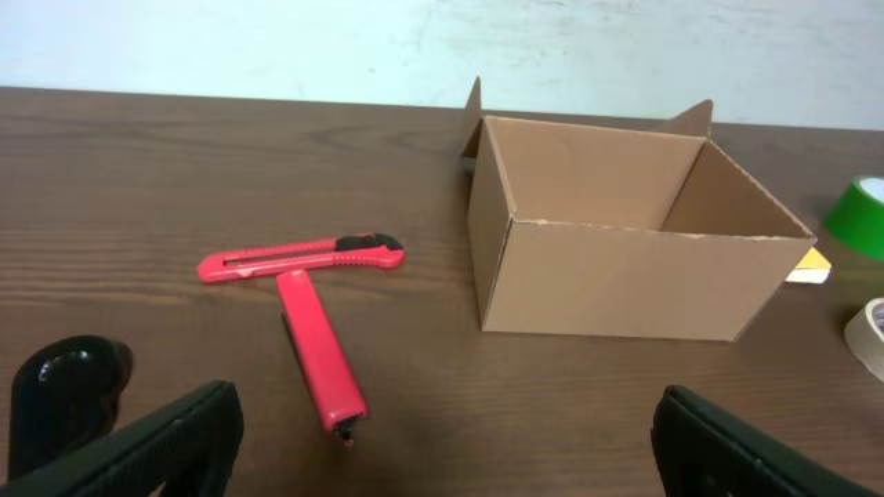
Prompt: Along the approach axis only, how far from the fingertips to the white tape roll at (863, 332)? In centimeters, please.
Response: 19.3

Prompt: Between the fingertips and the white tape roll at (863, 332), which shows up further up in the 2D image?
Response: the white tape roll at (863, 332)

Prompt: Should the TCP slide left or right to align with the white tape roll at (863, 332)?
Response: right

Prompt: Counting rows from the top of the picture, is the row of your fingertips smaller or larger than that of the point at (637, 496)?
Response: smaller

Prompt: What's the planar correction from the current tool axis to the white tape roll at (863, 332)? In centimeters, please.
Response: right 30.3, then down 12.3

